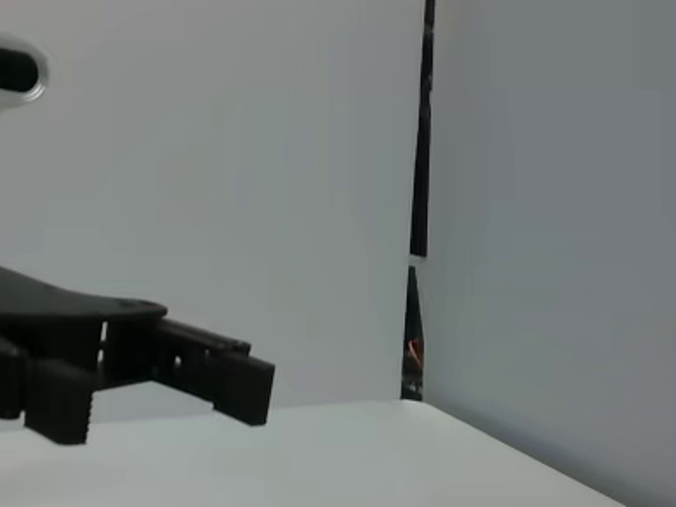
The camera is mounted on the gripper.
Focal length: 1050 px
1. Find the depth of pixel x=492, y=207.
0.862 m.
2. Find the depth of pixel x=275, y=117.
0.848 m.
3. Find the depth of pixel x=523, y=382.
0.834 m.
